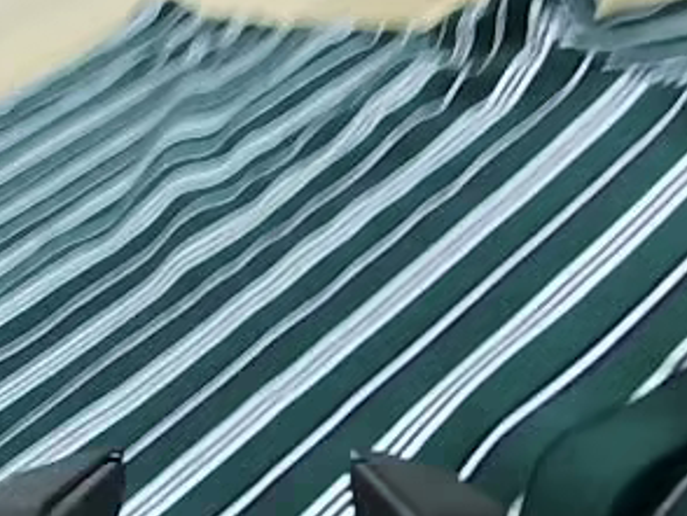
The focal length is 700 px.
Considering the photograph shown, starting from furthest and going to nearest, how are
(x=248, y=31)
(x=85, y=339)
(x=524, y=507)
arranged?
1. (x=248, y=31)
2. (x=85, y=339)
3. (x=524, y=507)

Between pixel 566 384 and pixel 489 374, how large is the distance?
1.7 cm

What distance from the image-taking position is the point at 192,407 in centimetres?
18.5

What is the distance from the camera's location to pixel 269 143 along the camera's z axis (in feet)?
0.920

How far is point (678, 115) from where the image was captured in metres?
0.251

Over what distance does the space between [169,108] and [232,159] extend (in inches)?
2.29

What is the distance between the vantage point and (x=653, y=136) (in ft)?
0.804

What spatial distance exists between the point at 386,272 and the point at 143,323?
75 millimetres

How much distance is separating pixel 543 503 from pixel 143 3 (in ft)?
1.189

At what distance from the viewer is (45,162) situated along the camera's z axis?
11.69 inches

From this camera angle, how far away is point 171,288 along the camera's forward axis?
225 mm

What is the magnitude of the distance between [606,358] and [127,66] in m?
0.266

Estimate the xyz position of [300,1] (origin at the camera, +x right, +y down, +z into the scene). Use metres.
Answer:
(-0.024, -0.122, 0.378)

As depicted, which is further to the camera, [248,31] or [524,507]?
[248,31]

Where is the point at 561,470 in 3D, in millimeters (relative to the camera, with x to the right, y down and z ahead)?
(47, 46, 157)

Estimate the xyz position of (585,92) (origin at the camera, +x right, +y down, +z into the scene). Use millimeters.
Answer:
(77, -52, 270)

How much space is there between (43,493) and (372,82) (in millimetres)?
252

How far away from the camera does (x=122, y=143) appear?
0.983 ft

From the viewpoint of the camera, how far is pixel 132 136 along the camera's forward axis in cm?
30.2

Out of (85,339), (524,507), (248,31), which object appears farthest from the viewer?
(248,31)

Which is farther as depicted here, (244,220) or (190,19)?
(190,19)

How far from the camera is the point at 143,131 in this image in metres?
0.304
